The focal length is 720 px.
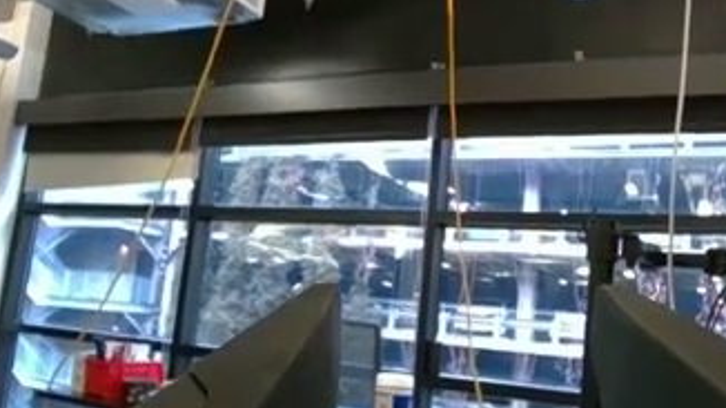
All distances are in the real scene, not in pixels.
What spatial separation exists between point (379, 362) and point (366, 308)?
0.983ft

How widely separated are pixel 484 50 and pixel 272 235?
1.508 metres

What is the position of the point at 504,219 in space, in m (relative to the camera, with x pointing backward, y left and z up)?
(-3.424, -0.680, -0.074)

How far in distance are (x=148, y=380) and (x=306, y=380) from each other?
2752mm

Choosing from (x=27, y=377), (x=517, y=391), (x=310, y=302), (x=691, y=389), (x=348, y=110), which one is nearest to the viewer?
(x=691, y=389)

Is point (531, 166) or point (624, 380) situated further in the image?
point (531, 166)

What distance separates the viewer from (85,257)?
14.989ft

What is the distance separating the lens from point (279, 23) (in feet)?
13.294

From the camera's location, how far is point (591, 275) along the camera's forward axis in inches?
52.16

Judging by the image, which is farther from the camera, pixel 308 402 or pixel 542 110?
pixel 542 110

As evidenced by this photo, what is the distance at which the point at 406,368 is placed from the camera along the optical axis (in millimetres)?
3512

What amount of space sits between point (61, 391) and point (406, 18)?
2.331 metres

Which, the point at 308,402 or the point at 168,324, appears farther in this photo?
the point at 168,324

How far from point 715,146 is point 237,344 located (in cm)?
334.4

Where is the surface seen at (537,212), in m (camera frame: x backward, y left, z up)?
(-3.358, -0.825, -0.041)

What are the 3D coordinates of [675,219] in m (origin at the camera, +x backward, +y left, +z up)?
(-3.075, -1.367, -0.068)

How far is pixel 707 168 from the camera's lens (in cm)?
304.8

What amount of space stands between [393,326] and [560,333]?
2.703 ft

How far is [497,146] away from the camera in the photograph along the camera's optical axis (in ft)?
11.422

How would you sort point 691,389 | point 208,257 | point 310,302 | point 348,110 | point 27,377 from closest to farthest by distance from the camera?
point 691,389 → point 310,302 → point 348,110 → point 208,257 → point 27,377

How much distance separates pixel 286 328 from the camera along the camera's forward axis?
8.8 centimetres

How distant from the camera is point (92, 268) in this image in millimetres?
4530

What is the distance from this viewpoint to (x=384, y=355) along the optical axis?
3.580 m
